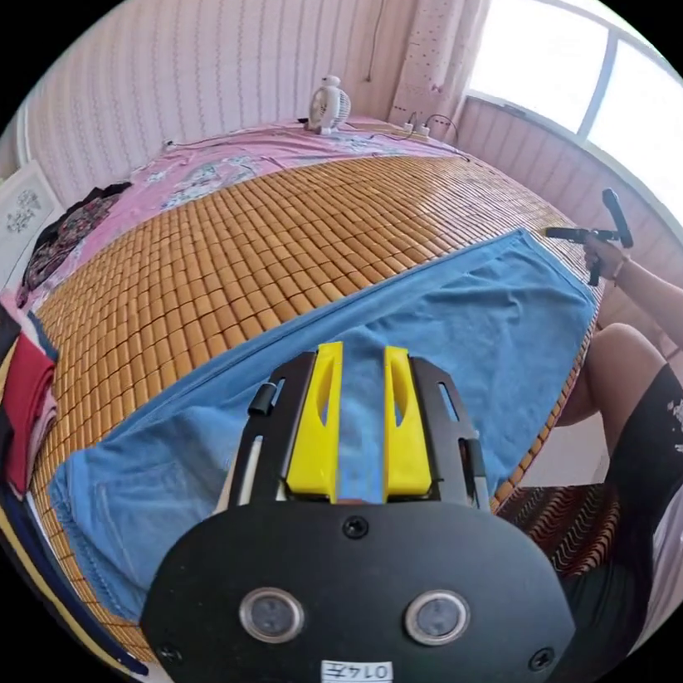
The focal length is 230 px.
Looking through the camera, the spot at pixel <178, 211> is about 55.7 centimeters away.
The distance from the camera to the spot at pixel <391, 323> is 32.7 centimeters.
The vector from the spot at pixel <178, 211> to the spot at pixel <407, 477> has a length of 84.6 centimeters.
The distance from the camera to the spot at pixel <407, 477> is 6.1 centimeters.
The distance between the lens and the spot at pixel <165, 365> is 29.8 centimeters.
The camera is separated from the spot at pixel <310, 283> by 39.2 centimeters.
